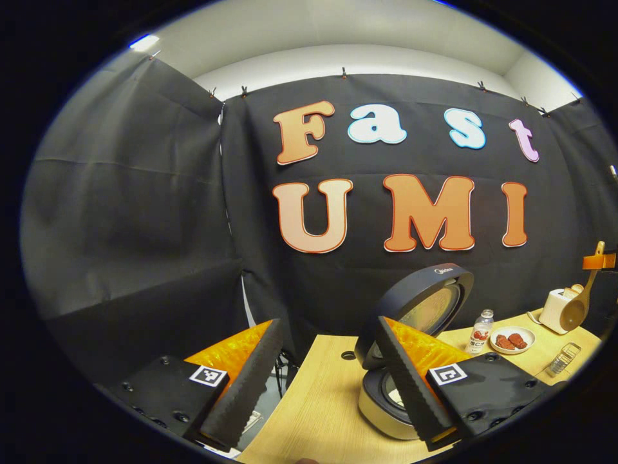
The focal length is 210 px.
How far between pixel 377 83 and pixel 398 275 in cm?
94.2

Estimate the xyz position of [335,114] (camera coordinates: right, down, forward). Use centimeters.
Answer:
(9.6, -55.0, 71.4)

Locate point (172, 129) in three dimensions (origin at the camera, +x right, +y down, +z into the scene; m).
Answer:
(-0.530, -0.436, 0.559)

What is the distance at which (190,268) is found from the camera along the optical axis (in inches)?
25.07

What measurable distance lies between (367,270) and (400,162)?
468mm

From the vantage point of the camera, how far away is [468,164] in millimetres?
566

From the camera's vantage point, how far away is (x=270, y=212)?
0.87 metres

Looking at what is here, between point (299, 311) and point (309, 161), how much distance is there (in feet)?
2.49

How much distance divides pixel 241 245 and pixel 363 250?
0.54m

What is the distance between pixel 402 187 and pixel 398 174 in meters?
0.05

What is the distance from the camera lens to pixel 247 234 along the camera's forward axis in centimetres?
89.1

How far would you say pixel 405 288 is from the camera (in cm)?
23.6

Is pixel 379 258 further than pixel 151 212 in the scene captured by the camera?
Yes

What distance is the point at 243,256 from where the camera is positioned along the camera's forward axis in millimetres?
905

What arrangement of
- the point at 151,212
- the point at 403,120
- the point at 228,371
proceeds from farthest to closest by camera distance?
the point at 403,120
the point at 151,212
the point at 228,371

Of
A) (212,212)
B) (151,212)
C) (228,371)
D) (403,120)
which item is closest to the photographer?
(228,371)

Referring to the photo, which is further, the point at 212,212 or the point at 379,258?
the point at 212,212

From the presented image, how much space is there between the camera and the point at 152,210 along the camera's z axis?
1.663 ft

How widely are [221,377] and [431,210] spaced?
29.24 inches

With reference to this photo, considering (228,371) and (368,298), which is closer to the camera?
(228,371)

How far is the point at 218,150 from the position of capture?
0.85 m

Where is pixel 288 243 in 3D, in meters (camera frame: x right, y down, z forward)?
(-0.087, 0.056, 0.843)

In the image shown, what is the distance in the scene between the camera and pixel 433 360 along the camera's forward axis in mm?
72
